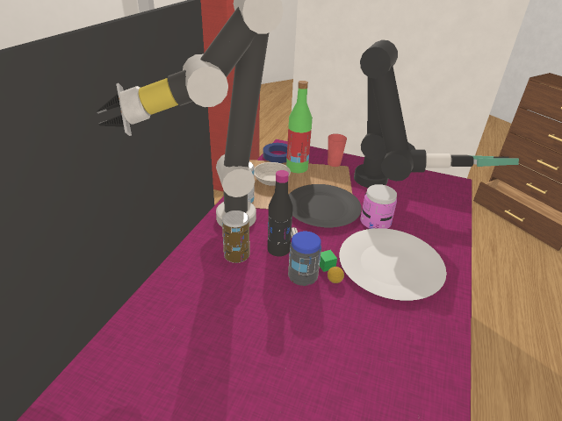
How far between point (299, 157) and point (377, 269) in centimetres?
50.4

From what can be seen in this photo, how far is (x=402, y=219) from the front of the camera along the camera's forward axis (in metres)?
1.215

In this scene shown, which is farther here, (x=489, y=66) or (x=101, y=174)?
(x=489, y=66)

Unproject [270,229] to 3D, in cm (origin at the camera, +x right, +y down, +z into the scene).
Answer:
(-2.7, 4.7, 102.7)

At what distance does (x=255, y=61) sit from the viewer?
35.82 inches

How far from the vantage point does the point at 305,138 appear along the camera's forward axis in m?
1.336

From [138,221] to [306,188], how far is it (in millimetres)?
587

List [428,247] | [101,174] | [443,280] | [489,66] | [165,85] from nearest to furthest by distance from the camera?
[165,85]
[443,280]
[428,247]
[101,174]
[489,66]

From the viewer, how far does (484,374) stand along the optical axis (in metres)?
1.636

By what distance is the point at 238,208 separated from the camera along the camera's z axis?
1.126 metres

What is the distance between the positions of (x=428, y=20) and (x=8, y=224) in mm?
1386

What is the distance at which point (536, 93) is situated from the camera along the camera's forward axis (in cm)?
224.1

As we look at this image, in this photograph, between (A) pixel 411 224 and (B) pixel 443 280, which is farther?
(A) pixel 411 224

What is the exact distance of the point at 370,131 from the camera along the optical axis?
4.176 feet

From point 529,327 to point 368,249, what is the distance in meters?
1.224

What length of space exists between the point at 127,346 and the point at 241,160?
1.641 feet

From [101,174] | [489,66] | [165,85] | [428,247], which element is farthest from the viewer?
[489,66]

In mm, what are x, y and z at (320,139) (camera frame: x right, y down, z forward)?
(169, -306, 1782)

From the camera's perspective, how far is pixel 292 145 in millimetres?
1354

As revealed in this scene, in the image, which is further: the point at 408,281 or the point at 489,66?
the point at 489,66

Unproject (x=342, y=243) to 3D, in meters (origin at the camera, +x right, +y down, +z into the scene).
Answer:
(0.164, 0.087, 1.094)

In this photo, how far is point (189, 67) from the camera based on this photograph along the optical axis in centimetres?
86.0

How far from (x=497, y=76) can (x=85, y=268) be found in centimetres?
147.4
